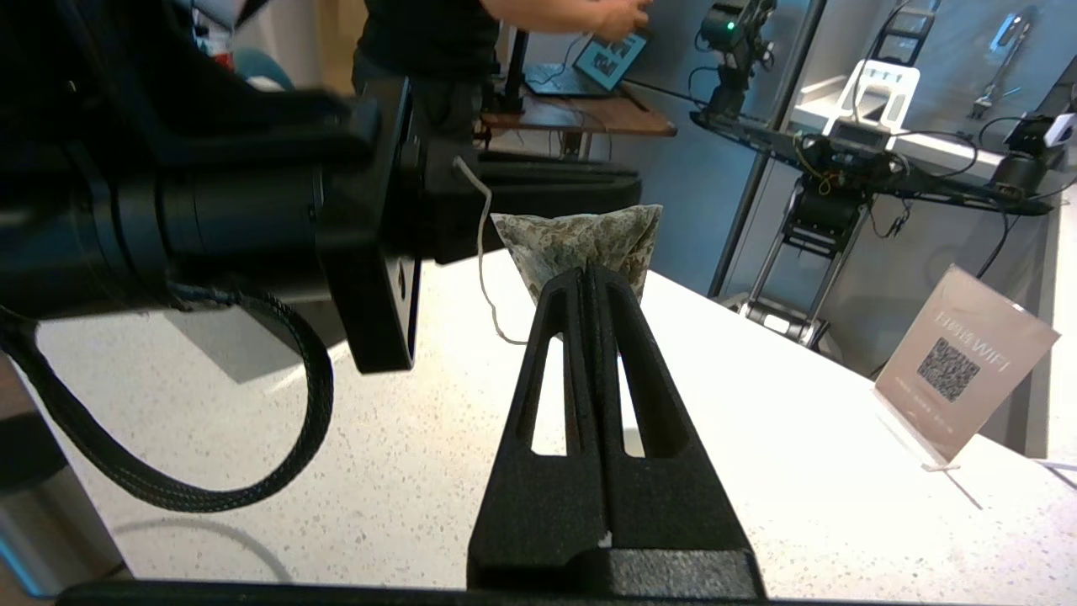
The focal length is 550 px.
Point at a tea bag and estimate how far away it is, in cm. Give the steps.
Location: (580, 243)
Edges: (511, 259), (653, 250)
Size in pixels = sqrt((653 - 511)^2 + (259 - 250)^2) = 142 px
Real size ≈ 3.7 cm
Distance from the camera = focal length * real size / size in pixels = 550 * 3.7 / 142 = 14.3 cm
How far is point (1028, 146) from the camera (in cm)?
116.3
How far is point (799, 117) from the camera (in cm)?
159.5
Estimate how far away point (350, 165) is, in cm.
16.7
